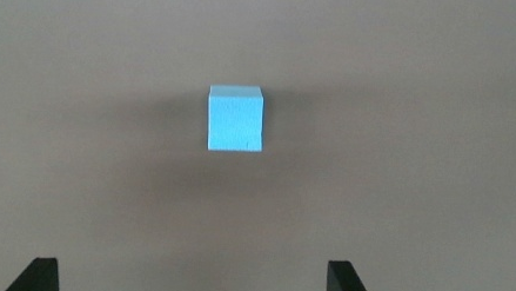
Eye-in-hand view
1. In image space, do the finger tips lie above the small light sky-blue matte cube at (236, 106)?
no
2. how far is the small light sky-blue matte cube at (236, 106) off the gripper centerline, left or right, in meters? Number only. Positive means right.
+0.024
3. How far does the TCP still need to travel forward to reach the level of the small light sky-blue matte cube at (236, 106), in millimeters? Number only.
337
